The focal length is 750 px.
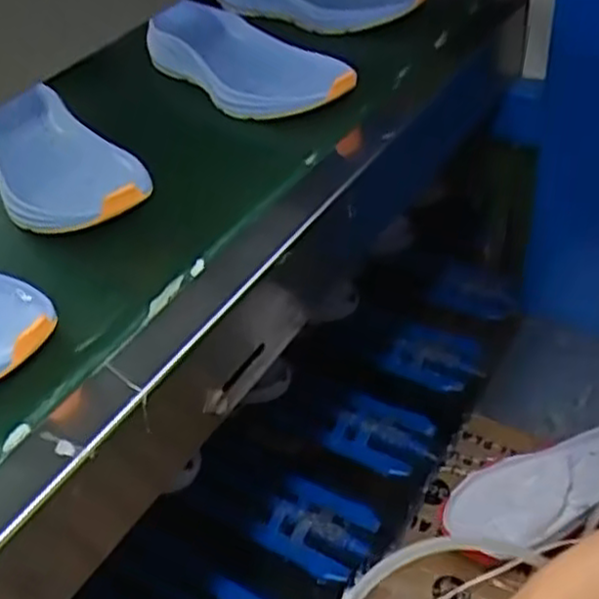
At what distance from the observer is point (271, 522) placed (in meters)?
0.79

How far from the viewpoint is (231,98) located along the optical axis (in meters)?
0.60

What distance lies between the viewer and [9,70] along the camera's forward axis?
0.76 meters

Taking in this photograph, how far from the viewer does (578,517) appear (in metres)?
0.70

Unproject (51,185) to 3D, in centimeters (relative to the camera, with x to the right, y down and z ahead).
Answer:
(-17.2, -7.9, 51.4)

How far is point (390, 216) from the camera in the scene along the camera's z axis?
897 mm

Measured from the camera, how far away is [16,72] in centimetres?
76.7

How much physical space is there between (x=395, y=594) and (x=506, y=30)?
51.2 cm

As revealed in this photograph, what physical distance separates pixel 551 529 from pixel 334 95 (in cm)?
43.6

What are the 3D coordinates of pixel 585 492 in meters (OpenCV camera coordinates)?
(0.266, 0.180, 0.708)

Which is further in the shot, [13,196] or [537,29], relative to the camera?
[537,29]

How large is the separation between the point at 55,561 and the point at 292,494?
9.86 inches

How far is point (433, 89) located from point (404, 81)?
0.098ft

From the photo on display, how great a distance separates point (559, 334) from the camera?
89.4 centimetres

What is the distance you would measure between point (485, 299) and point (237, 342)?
0.33 m

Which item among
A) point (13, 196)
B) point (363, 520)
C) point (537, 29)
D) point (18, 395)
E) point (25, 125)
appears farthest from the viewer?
point (363, 520)

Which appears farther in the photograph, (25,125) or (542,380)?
(542,380)

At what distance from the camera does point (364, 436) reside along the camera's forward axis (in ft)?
2.80

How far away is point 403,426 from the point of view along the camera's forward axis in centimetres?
85.9

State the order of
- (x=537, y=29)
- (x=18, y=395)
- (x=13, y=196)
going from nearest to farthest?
(x=18, y=395) → (x=13, y=196) → (x=537, y=29)

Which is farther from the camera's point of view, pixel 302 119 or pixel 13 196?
pixel 302 119

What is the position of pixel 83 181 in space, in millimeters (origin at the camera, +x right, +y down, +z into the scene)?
(-150, -82, 515)

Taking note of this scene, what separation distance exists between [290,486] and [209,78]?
1.468 ft
